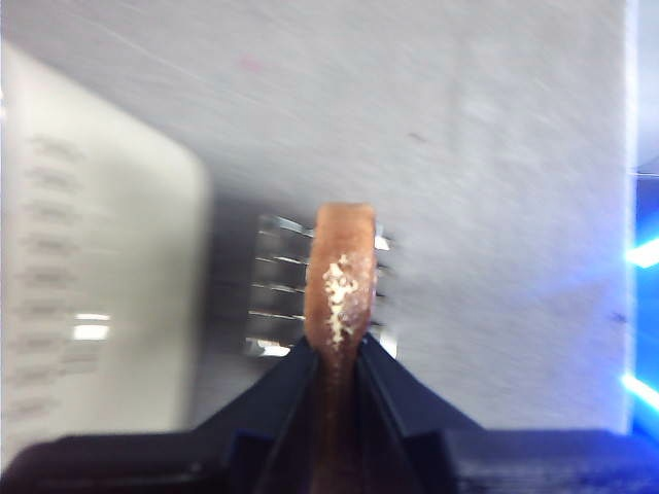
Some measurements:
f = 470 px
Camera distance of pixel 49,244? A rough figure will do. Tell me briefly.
Maybe 19 centimetres.
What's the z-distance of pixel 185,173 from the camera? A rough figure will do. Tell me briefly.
That's 30 centimetres.
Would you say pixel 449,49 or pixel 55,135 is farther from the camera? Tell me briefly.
Pixel 449,49 is further away.
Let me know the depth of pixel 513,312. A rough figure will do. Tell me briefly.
Its depth is about 29 centimetres.
